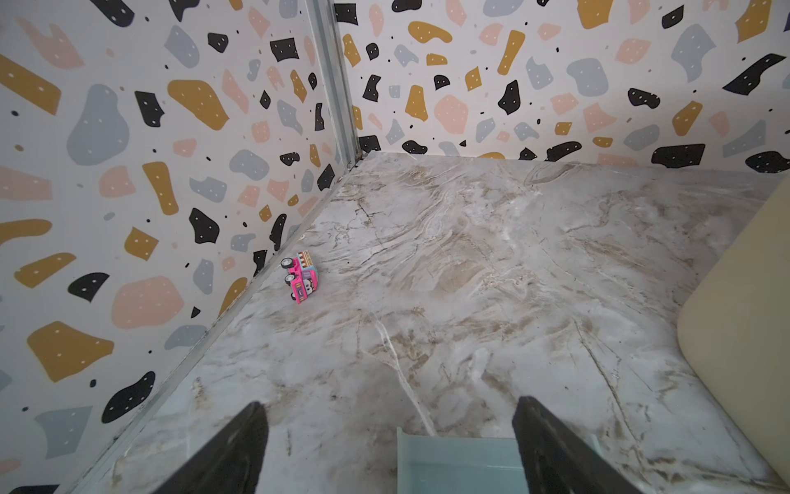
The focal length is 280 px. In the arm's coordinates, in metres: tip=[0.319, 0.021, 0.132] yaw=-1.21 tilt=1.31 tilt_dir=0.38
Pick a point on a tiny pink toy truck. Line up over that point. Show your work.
Tiny pink toy truck: pixel (301, 278)
Where the gripper would land: below the image
Offset right in the image ≈ -0.097 m
Offset up in the image ≈ 0.168 m
Image right, in the arm's axes = (cos(yaw), sin(yaw)) = (cos(-1.21), sin(-1.21)) = (0.353, -0.936)
Image up, in the arm's axes = (-sin(yaw), cos(yaw)) = (0.936, 0.353)
Move = offset right × image right + offset up × image up = -0.097 × (0.353, -0.936) + 0.168 × (0.936, 0.353) = (0.123, 0.150) m
Goal = tip + move = (0.319, 0.021) + (0.123, 0.150) = (0.442, 0.171) m
Length of the move = √(0.123² + 0.150²) = 0.194 m
Lined up already (within 0.02 m)? 0.194 ≥ 0.02, so no
